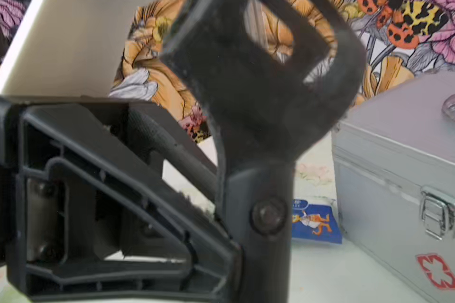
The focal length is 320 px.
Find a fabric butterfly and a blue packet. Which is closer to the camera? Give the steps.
Fabric butterfly: pixel (413, 19), depth: about 47.8 cm
Blue packet: pixel (314, 224), depth: about 41.0 cm
Comparison: 41.0 < 47.8
Closer to the camera: blue packet
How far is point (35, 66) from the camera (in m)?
0.127
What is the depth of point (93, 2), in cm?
12.3
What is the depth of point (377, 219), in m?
0.344
